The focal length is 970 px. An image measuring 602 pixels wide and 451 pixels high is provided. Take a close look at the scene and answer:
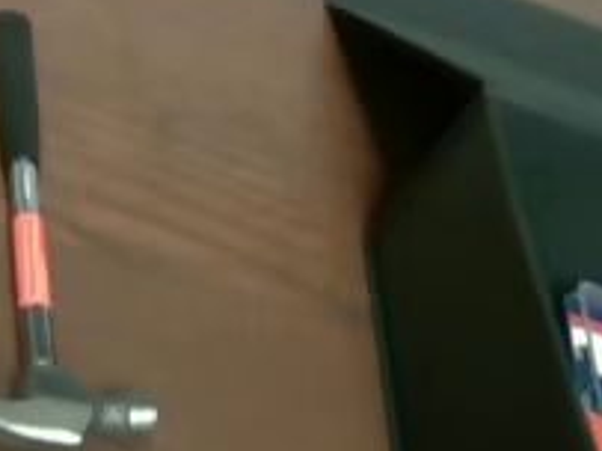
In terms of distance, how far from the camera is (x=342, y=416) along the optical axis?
1.042 ft

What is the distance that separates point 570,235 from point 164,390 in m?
0.17

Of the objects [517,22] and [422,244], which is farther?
[517,22]

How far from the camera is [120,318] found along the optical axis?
0.30 m

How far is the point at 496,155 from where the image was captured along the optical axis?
1.027 feet

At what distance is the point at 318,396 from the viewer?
1.045 feet

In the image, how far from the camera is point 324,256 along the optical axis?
1.199 feet

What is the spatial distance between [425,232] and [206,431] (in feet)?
0.34

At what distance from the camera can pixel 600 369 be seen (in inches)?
14.88

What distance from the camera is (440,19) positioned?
1.728 ft

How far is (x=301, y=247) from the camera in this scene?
1.187 feet

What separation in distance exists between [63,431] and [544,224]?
205mm

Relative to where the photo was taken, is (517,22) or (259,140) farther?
(517,22)

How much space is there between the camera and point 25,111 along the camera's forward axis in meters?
0.33

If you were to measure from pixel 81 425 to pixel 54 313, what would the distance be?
4.5 cm

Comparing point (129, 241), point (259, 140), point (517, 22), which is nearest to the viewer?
point (129, 241)

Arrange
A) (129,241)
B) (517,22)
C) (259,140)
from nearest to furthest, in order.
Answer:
(129,241) < (259,140) < (517,22)

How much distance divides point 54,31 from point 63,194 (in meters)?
0.09

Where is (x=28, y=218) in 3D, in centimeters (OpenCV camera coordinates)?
(-8.6, -0.2, 29.3)

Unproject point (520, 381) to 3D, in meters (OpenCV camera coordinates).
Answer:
(0.057, 0.042, 0.270)

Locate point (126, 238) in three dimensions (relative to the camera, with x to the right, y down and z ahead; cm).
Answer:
(-6.0, 0.5, 32.4)

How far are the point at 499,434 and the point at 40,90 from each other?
0.20m
